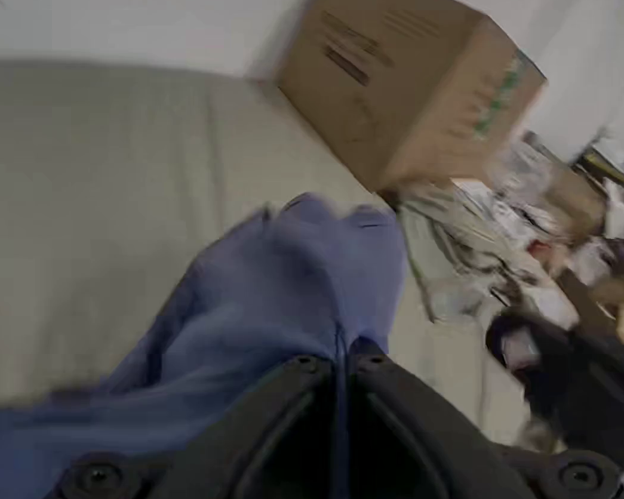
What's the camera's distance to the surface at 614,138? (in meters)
2.059 meters.
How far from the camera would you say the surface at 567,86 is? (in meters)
1.704 meters.
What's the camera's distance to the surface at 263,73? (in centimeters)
103.3 centimeters.
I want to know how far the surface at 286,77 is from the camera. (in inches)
39.8 inches.
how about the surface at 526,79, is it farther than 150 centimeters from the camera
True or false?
False.
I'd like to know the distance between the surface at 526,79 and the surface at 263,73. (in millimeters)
843 millimeters.
